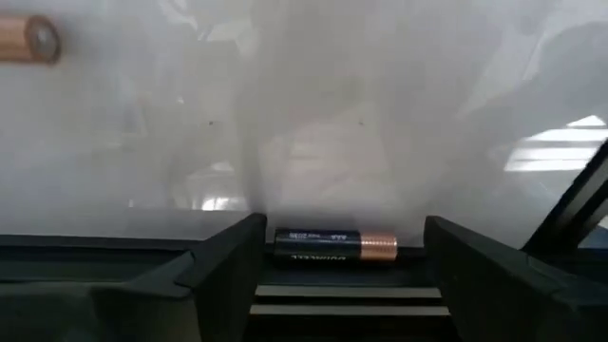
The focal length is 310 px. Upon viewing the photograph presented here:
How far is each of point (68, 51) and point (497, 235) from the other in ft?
0.522

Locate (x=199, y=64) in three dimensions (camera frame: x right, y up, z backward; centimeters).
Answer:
(-2.9, 3.0, -8.2)

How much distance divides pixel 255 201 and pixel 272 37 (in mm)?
58

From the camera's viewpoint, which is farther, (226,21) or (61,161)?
(61,161)

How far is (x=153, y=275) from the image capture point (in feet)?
0.211

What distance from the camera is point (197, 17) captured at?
2.97 inches

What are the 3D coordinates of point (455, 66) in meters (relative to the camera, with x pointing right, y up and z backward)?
(0.041, 0.030, -0.085)

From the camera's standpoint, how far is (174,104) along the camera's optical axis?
0.292ft

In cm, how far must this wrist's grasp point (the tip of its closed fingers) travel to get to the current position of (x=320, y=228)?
1.3

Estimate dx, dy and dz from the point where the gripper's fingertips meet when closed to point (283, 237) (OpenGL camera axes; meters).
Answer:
(-0.018, -0.004, -0.003)

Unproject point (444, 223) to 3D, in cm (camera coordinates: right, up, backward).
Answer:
(4.2, -1.5, -9.4)

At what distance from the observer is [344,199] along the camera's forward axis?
0.372 ft

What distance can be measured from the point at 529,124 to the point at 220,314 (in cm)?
10.5

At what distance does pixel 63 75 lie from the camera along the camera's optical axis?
83mm

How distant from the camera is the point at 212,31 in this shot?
0.254 ft

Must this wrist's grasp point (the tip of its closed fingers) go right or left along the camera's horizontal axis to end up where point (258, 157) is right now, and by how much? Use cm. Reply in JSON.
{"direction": "left", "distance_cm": 2.6}

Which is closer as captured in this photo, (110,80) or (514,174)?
(110,80)

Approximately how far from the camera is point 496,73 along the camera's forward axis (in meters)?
0.085

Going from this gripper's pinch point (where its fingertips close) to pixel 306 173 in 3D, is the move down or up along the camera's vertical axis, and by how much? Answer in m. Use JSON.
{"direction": "up", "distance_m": 0.019}

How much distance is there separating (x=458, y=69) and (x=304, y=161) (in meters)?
0.053

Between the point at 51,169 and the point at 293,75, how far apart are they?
8.7 cm

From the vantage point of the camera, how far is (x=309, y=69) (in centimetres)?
8.4

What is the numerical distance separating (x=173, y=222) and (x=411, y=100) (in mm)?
96

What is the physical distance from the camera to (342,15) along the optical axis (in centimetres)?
7.6

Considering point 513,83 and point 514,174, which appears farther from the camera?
point 514,174
